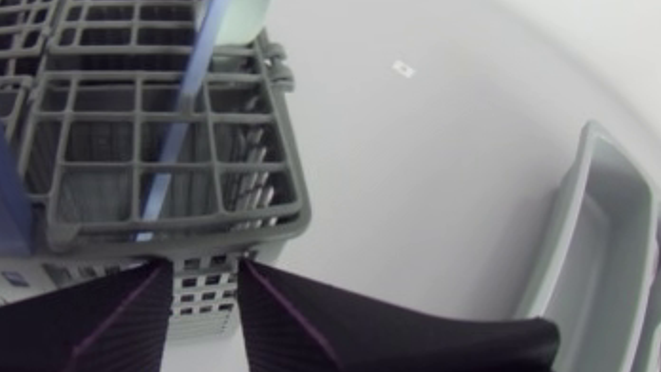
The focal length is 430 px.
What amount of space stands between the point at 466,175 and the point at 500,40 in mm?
242

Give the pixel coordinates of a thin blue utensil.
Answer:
(200, 44)

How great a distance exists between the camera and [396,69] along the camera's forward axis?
36.0cm

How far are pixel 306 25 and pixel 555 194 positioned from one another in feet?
0.852

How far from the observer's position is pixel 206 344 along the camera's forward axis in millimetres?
189

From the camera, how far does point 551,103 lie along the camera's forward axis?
0.417 m

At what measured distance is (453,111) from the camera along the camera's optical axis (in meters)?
0.349

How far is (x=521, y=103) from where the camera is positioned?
0.394 m

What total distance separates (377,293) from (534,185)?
18.2cm

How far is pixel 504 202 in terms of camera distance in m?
0.306

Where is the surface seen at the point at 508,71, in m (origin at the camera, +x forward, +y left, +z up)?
(0.423, -0.195, 0.114)

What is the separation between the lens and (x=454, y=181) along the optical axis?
0.302 m

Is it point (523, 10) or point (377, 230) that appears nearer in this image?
point (377, 230)

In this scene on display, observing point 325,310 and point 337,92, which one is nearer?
point 325,310

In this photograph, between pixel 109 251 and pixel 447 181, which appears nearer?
pixel 109 251

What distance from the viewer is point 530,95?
0.410m

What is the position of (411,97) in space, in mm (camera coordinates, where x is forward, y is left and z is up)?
(342, -67, 69)

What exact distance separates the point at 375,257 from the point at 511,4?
0.456m
